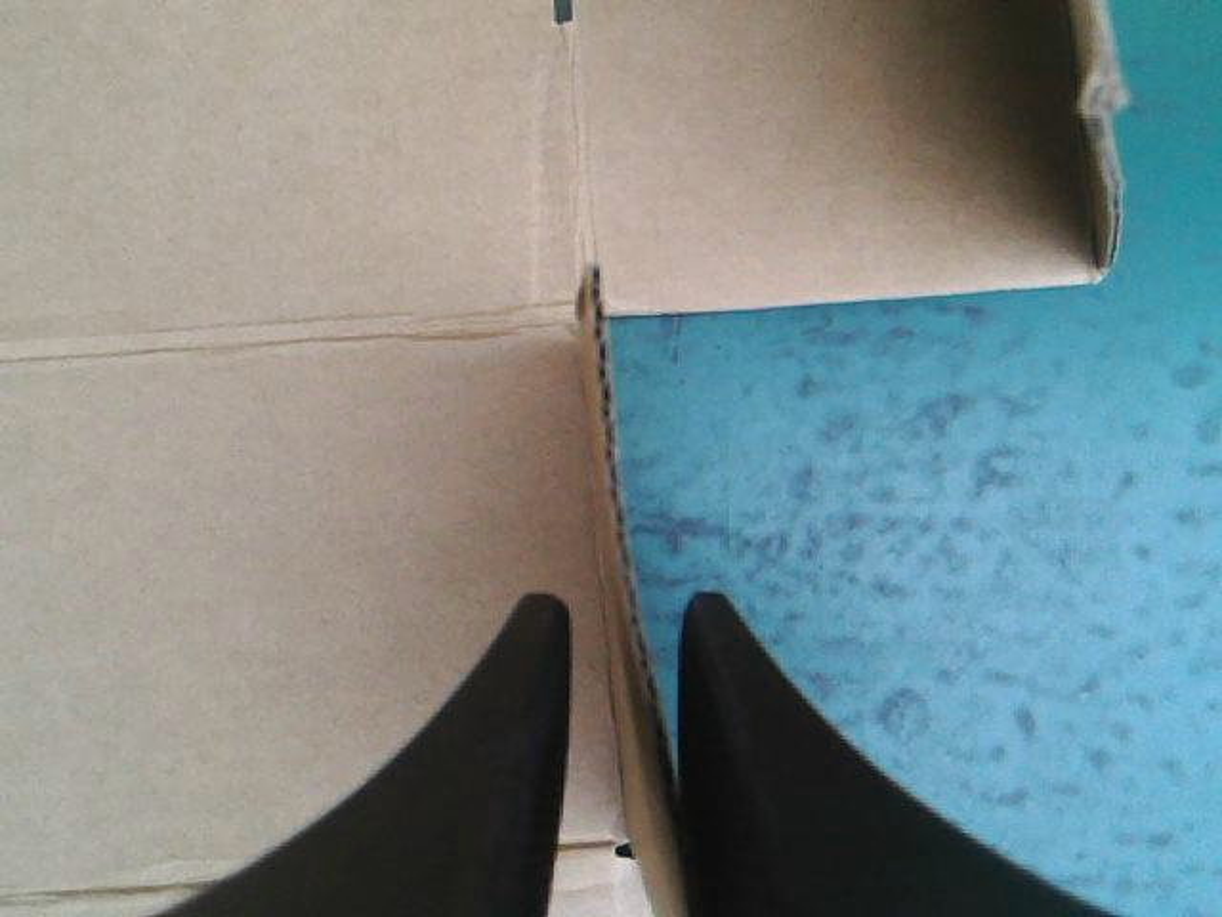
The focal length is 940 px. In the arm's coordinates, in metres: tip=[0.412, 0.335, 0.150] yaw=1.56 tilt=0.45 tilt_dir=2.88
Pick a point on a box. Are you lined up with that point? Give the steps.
Box: at (302, 230)
Spot straight below the gripper: (577, 604)
Offset right in the picture ≈ -0.055 m
Offset up in the picture ≈ 0.070 m
Picture right, in the arm's axes = (cos(yaw), sin(yaw)) = (cos(1.56), sin(1.56)) = (0.011, 1.000)
Picture up, in the arm's axes = (-sin(yaw), cos(yaw)) = (-1.000, 0.011)
Move = offset right × picture right + offset up × picture up = -0.055 × (0.011, 1.000) + 0.070 × (-1.000, 0.011) = (-0.071, -0.054) m
Target = tip + move = (0.412, 0.335) + (-0.071, -0.054) = (0.341, 0.281) m
Distance to move = √((-0.071)² + (-0.054)²) = 0.089 m
Lined up (within 0.02 m)? 0.089 ≥ 0.02, so no
